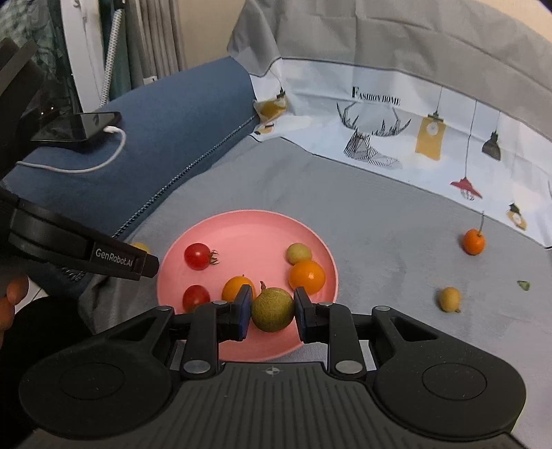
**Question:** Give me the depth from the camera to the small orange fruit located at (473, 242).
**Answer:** 29.9 centimetres.

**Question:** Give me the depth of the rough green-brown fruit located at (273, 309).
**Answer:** 12.2 centimetres.

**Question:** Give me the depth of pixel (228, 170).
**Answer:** 41.8 centimetres.

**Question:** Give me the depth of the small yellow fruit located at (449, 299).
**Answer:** 24.8 centimetres.

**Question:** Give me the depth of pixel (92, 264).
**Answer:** 8.9 centimetres.

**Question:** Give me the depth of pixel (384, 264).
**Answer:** 31.0 centimetres.

